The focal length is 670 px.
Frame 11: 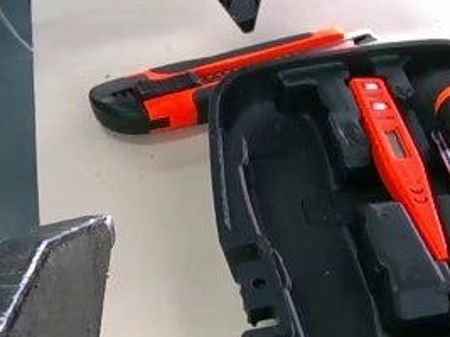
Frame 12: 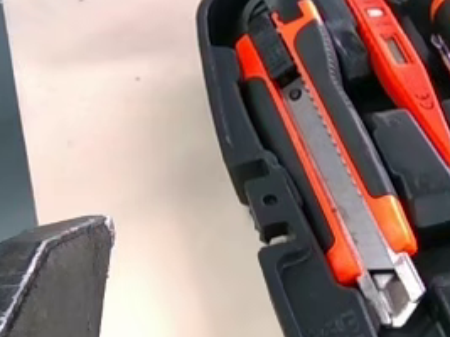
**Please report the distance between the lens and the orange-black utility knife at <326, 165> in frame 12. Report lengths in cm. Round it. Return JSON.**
{"estimate_cm": 23}

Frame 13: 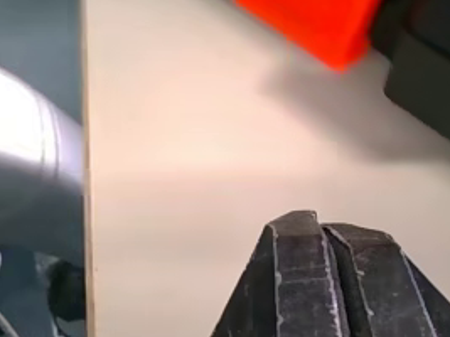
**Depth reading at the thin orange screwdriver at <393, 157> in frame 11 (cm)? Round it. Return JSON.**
{"estimate_cm": 27}

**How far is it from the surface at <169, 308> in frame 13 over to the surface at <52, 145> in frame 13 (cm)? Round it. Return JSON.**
{"estimate_cm": 28}

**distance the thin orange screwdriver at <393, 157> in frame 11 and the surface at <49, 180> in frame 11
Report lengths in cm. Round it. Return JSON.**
{"estimate_cm": 15}

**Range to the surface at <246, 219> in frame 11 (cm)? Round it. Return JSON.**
{"estimate_cm": 25}

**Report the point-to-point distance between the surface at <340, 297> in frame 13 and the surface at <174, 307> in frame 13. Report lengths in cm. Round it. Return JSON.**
{"estimate_cm": 7}

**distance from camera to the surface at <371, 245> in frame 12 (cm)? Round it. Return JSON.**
{"estimate_cm": 21}

